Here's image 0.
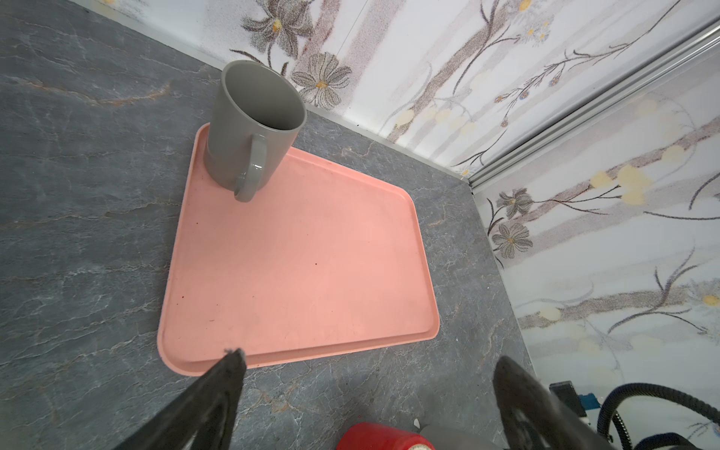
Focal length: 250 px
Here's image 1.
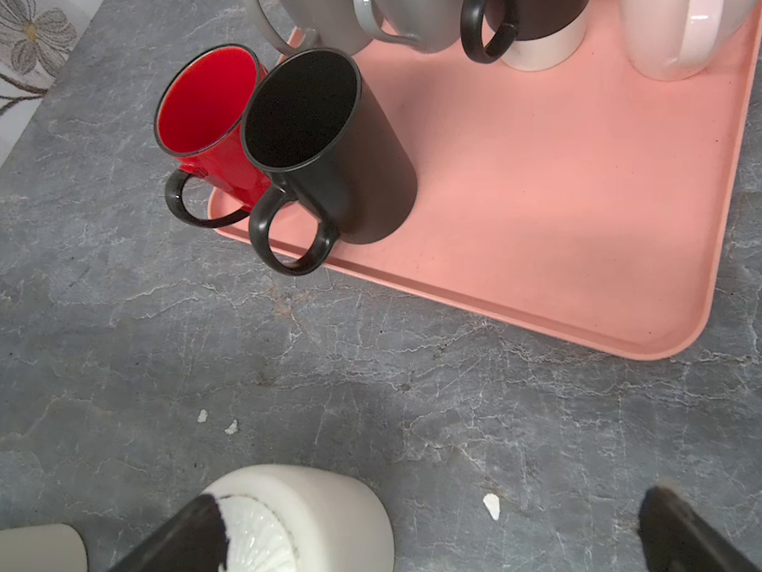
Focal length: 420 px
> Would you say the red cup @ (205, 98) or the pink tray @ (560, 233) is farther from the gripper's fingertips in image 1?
red cup
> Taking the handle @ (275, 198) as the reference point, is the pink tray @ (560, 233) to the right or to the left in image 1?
right
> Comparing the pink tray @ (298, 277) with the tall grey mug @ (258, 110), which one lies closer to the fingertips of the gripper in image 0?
pink tray
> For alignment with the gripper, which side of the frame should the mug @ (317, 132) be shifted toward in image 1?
right
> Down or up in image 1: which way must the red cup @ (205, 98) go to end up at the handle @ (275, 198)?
down
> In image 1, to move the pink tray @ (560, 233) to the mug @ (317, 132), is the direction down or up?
up
